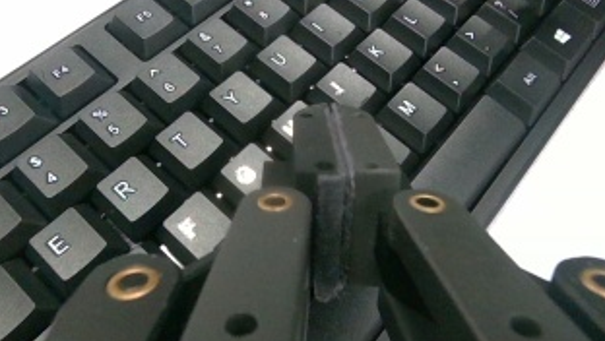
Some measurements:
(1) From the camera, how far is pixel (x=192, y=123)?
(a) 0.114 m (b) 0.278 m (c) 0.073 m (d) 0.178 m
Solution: (a) 0.114 m
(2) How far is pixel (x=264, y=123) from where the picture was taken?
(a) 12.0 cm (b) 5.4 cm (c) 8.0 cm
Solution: (a) 12.0 cm
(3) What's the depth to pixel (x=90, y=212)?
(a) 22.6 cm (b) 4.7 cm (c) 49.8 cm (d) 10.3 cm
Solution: (d) 10.3 cm
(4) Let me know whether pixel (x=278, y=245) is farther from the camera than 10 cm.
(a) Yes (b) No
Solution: (b) No
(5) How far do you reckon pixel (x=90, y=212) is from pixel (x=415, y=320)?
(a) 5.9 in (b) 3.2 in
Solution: (b) 3.2 in
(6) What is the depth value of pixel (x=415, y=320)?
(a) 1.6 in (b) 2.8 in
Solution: (b) 2.8 in
